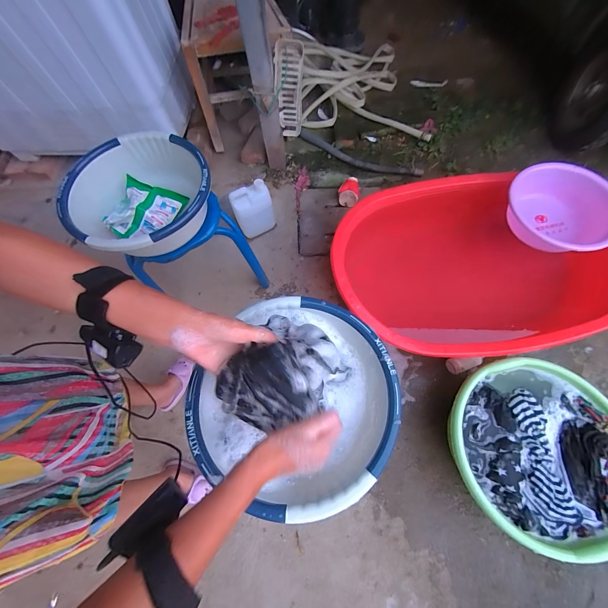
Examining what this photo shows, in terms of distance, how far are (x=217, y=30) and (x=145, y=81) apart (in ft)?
1.281

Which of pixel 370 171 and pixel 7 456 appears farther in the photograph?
pixel 370 171

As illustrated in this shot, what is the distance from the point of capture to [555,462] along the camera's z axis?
75.0 cm

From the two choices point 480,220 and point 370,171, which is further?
point 370,171

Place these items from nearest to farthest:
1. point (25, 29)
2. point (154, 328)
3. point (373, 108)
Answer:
point (154, 328) < point (25, 29) < point (373, 108)

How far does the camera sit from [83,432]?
56.0 cm

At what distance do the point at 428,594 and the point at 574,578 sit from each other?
0.430 meters

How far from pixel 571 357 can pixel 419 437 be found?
645mm

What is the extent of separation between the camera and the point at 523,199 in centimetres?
100.0

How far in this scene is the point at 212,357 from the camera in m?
0.331

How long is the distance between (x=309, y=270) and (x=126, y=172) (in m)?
0.701

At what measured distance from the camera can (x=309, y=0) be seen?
1488 millimetres

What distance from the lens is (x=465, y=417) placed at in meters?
0.812

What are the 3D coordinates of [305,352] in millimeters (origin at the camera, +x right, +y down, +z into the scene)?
(2, 65, 369)

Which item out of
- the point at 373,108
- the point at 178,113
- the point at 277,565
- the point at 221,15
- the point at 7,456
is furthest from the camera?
the point at 373,108

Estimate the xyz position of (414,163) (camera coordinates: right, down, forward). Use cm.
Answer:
(52.2, -66.3, 129.4)

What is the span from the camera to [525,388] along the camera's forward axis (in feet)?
2.723

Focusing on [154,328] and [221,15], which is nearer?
[154,328]

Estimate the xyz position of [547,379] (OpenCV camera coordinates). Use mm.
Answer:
(744, 232, 834)

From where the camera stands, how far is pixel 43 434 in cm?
49.6

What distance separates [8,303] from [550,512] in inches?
84.29

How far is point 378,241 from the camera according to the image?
1044 millimetres

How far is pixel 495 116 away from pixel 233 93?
122.7cm
